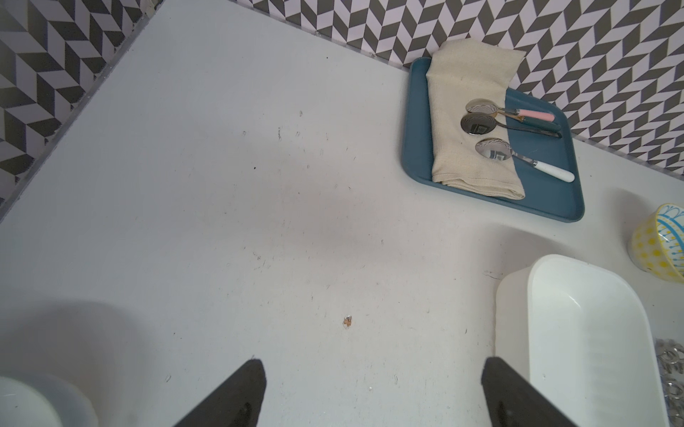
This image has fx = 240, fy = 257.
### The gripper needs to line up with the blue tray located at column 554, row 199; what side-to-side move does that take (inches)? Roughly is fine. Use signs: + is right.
13

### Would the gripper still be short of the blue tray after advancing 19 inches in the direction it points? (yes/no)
No

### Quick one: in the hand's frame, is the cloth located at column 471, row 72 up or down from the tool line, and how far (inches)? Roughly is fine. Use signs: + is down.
-5

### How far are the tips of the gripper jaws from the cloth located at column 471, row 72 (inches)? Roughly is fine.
18

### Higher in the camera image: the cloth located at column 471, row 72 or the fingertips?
The cloth located at column 471, row 72

